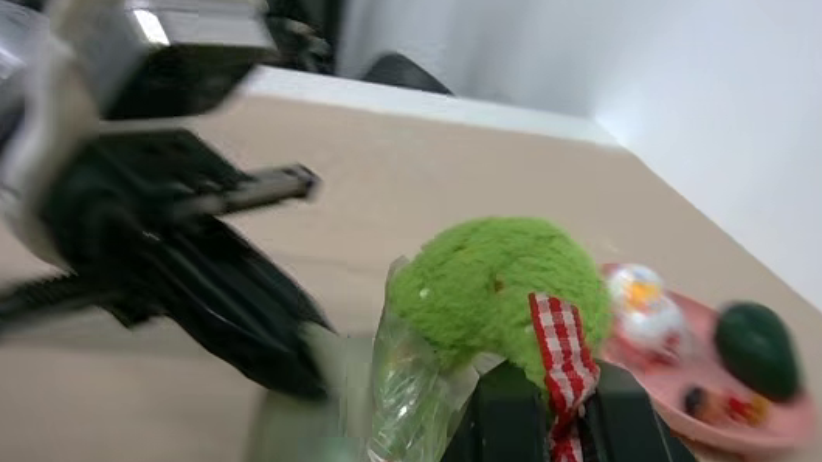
Suppose a lens blur is added that grows stronger with distance from the camera. Which of the avocado toy or the green plush keychain would be more blurred?
the avocado toy

Starting at the camera, which would the arm touch after the shorter straight move, the avocado toy or the green plush keychain?
the green plush keychain

Which direction should the green plush keychain be nudged, left or right, to bring it sideways toward the avocado toy in the picture?
right

Would the centre of the photo get closer to the avocado toy if the avocado toy were nudged slightly rightward?
no

